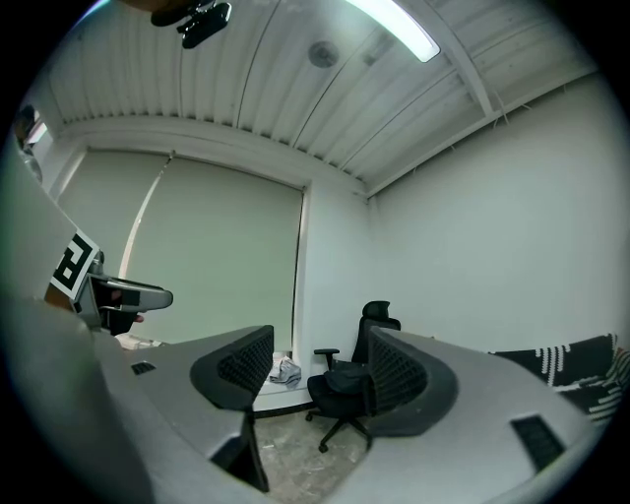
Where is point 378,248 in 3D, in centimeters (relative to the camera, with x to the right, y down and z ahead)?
(96.8, -6.2, 226.9)

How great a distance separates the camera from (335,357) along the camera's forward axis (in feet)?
5.028

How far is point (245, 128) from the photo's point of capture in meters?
1.513

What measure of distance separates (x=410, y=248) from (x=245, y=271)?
2.117 m

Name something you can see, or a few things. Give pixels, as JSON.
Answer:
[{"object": "bag", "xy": [347, 379]}]

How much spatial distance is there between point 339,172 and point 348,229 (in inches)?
38.61

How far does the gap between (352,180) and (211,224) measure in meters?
2.238

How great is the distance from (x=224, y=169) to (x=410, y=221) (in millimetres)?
2647

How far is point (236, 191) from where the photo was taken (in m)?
1.662

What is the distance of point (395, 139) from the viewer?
1.636 metres

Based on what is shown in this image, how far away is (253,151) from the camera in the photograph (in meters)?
1.589

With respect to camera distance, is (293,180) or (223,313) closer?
(223,313)

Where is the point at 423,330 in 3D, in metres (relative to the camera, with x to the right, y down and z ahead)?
(1.273, 0.934, 1.444)

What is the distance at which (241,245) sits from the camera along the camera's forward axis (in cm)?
158.4

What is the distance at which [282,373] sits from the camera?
4.001 ft

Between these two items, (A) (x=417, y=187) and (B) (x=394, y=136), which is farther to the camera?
(A) (x=417, y=187)

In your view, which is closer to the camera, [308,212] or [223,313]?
[223,313]

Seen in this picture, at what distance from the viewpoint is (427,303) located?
1.497 metres
